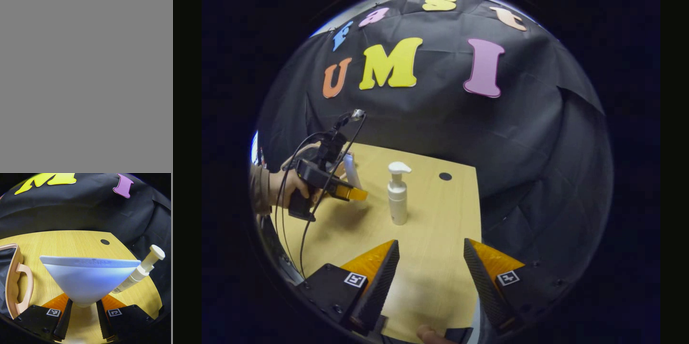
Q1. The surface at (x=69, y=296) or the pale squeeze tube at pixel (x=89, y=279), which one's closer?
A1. The pale squeeze tube at pixel (x=89, y=279) is closer.

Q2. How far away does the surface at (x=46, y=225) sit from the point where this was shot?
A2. The depth is 35.1 cm.

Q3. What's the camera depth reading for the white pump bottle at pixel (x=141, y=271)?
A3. It's about 11.5 cm away.

